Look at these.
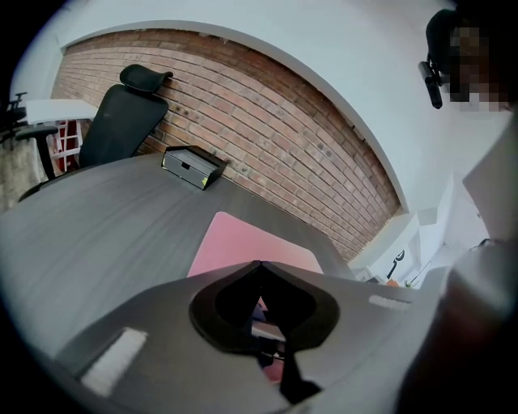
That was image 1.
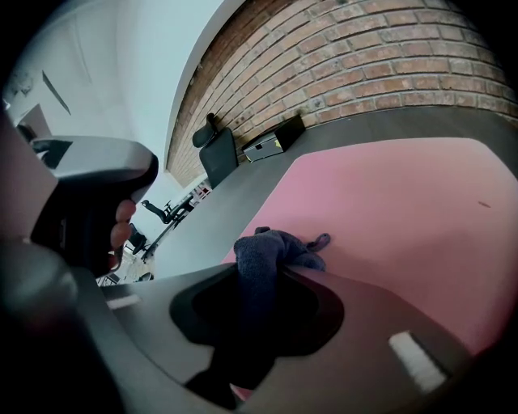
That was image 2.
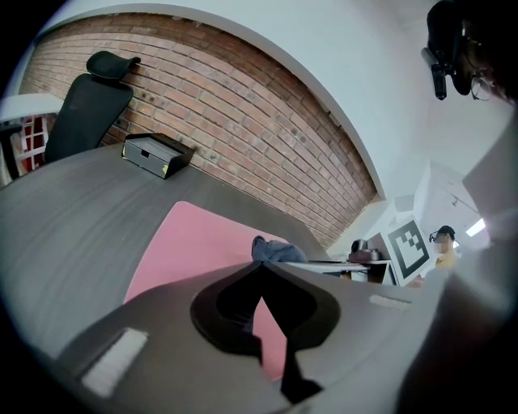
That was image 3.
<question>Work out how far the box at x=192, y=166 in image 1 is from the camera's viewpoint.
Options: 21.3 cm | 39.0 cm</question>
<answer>39.0 cm</answer>
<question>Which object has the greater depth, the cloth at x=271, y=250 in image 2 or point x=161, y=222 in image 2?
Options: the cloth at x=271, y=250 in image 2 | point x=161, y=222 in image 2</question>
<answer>point x=161, y=222 in image 2</answer>
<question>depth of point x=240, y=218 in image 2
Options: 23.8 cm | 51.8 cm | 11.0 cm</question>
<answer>23.8 cm</answer>
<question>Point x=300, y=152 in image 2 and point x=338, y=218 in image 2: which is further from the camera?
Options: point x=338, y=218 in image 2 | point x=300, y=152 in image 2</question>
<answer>point x=300, y=152 in image 2</answer>
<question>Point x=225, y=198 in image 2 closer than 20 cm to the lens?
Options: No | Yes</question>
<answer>No</answer>
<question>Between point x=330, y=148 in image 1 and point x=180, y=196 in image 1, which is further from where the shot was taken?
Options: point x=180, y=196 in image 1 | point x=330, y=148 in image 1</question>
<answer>point x=330, y=148 in image 1</answer>
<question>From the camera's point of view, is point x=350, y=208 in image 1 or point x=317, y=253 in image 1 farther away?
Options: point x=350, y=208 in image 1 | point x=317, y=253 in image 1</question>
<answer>point x=350, y=208 in image 1</answer>
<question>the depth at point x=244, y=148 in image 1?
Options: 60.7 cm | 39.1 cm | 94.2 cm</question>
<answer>60.7 cm</answer>
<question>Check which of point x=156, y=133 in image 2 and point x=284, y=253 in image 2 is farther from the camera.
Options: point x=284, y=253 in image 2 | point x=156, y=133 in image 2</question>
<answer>point x=156, y=133 in image 2</answer>
